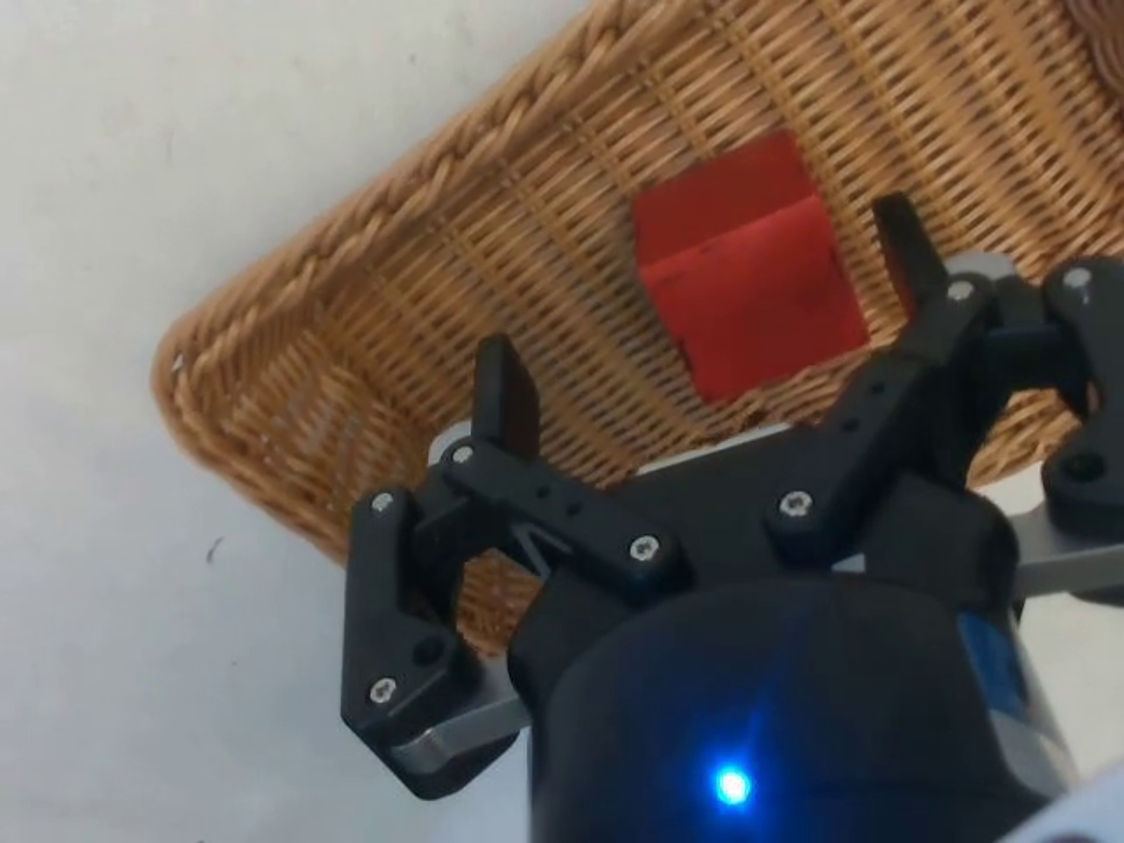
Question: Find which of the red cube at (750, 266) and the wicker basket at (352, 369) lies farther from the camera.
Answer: wicker basket

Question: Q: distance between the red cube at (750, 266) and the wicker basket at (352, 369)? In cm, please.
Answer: 14.7

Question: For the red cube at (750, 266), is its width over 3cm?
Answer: Yes.

